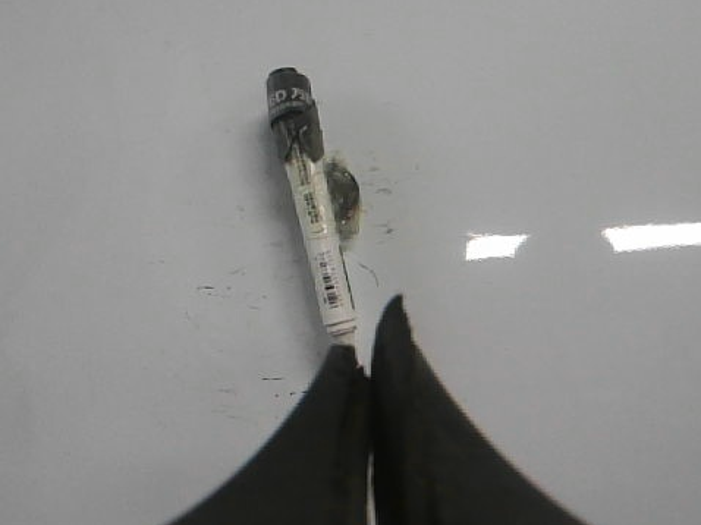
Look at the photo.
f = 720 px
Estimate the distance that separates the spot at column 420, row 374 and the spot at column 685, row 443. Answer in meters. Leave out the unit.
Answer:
0.25
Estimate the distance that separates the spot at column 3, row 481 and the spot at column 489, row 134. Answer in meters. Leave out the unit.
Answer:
0.27
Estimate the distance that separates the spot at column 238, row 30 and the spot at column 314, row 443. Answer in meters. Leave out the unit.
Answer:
0.29
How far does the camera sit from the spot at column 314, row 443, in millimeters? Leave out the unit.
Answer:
88
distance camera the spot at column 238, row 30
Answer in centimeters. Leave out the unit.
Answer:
34
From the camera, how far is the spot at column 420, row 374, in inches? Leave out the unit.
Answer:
4
